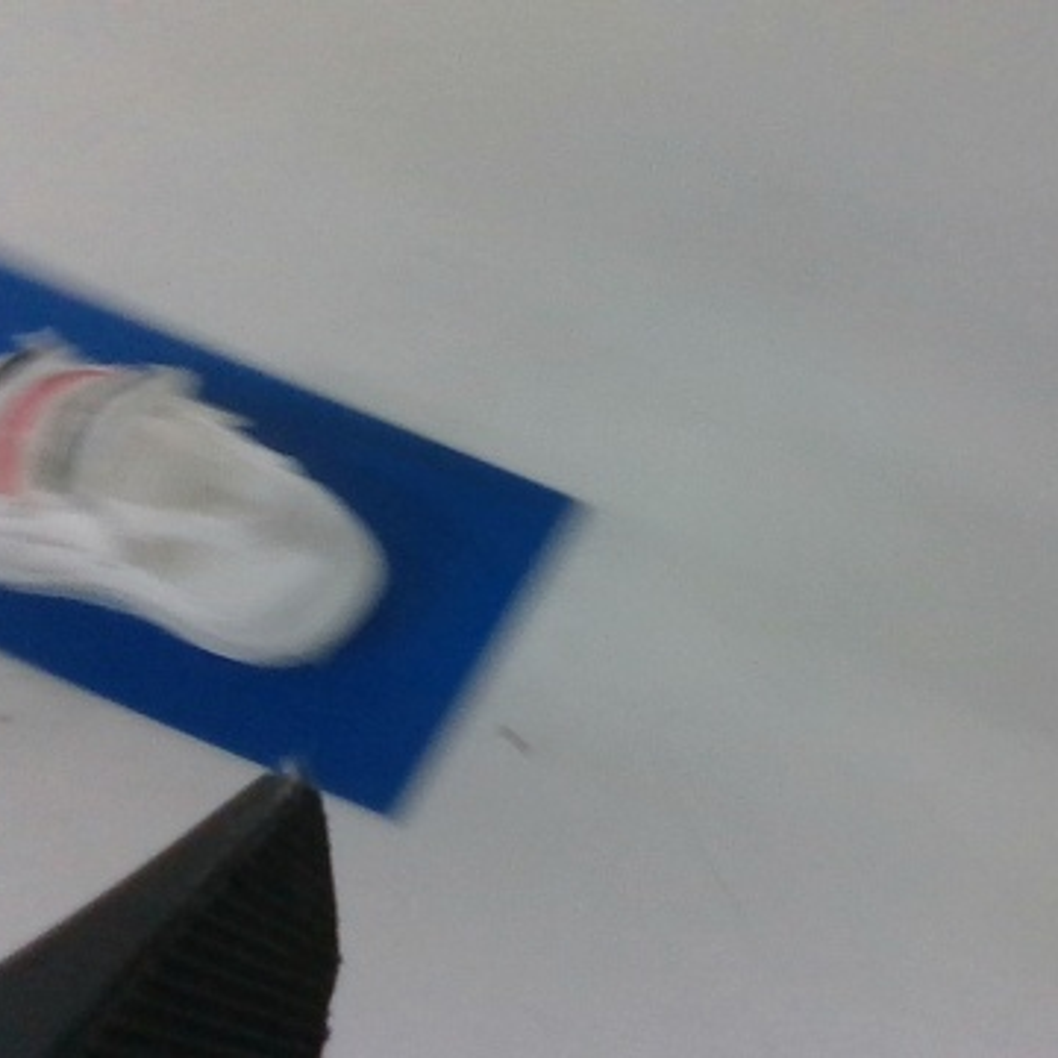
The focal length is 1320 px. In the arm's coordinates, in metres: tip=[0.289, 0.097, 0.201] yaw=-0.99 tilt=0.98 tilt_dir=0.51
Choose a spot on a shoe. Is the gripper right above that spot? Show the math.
Shoe: pixel (121, 515)
Spot straight below the gripper: below the picture
Error right in the picture ≈ -0.117 m
Error up in the picture ≈ 0.138 m
Picture right, in the arm's axes = (cos(yaw), sin(yaw)) = (cos(-0.99), sin(-0.99)) = (0.549, -0.836)
Picture up, in the arm's axes = (-sin(yaw), cos(yaw)) = (0.836, 0.549)
Move = error right × picture right + error up × picture up = -0.117 × (0.549, -0.836) + 0.138 × (0.836, 0.549) = (0.051, 0.174) m
Goal = tip + move = (0.289, 0.097) + (0.051, 0.174) = (0.340, 0.271) m
Distance to move = √(0.051² + 0.174²) = 0.181 m
Lined up (within 0.02 m)? 0.181 ≥ 0.02, so no
